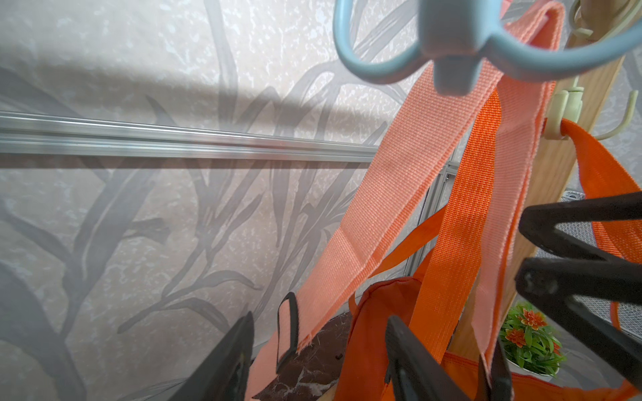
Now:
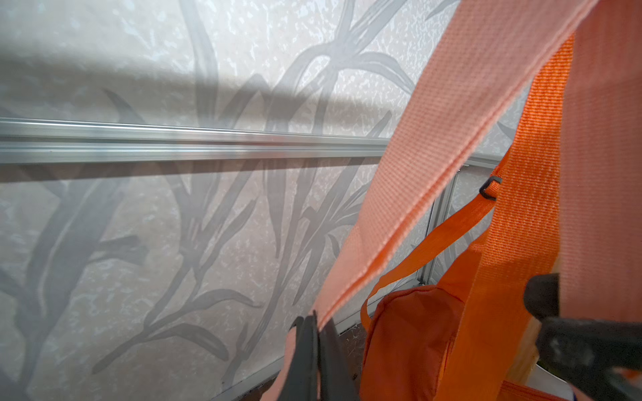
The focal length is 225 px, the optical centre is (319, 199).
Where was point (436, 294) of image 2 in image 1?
[412, 283]
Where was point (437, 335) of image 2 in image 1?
[410, 318]
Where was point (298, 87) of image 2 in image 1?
[304, 99]
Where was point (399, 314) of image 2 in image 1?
[381, 301]
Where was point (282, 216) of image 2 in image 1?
[284, 210]
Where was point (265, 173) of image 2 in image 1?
[271, 172]
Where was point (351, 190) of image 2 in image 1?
[346, 191]
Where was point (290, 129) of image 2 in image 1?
[295, 135]
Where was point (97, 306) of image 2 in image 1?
[126, 276]
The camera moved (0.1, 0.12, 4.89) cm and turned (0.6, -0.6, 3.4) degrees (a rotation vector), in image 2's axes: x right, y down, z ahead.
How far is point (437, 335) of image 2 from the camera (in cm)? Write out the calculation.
Same point in image 1: (410, 318)
Lens distortion: small, but non-square pixels can throw off triangulation
Depth ≈ 27.5 cm
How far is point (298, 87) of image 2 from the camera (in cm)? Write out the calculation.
Same point in image 1: (304, 99)
Lens distortion: small, but non-square pixels can throw off triangulation
Depth ≈ 32.5 cm
